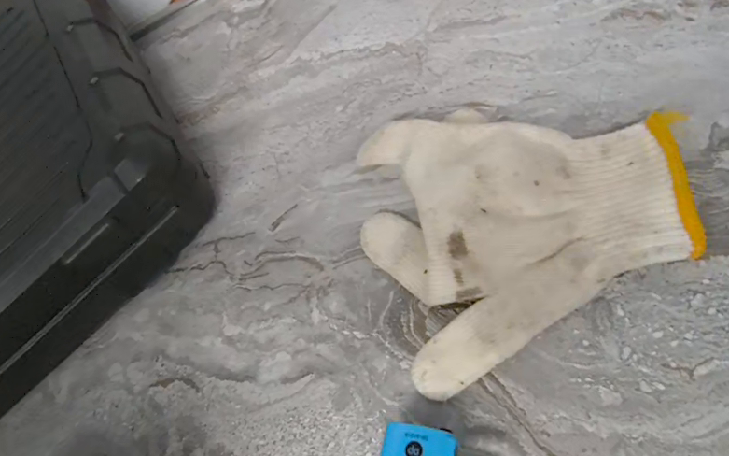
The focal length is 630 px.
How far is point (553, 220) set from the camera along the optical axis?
12.63 inches

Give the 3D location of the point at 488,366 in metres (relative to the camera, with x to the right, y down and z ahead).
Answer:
(0.063, 0.066, 0.315)

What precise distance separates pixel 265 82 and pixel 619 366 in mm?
314

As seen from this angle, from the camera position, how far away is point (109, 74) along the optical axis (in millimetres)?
433

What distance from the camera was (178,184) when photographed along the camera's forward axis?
15.63 inches

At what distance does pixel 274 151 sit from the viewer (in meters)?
0.447

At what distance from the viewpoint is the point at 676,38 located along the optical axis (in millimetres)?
361

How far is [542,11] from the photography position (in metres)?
0.405

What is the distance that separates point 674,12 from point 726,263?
0.146 meters

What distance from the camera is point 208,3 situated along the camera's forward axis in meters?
0.549

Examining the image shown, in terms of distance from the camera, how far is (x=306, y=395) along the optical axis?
13.96 inches

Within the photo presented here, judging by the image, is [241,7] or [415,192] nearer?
[415,192]

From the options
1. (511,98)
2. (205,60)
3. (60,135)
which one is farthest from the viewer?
(205,60)

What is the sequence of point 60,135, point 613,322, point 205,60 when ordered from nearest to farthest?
point 613,322, point 60,135, point 205,60

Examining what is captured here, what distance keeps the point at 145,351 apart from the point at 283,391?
11.5 centimetres

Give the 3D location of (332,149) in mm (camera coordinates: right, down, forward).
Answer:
(-22, -47, 426)

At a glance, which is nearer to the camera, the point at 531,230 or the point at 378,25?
the point at 531,230

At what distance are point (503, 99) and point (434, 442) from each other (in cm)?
20.1

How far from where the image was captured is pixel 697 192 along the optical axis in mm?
320

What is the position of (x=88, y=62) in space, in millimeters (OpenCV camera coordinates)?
(-189, -103, 439)

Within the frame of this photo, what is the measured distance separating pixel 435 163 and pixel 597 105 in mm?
97

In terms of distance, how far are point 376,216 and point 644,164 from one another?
0.147m

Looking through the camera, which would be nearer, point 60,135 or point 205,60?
point 60,135
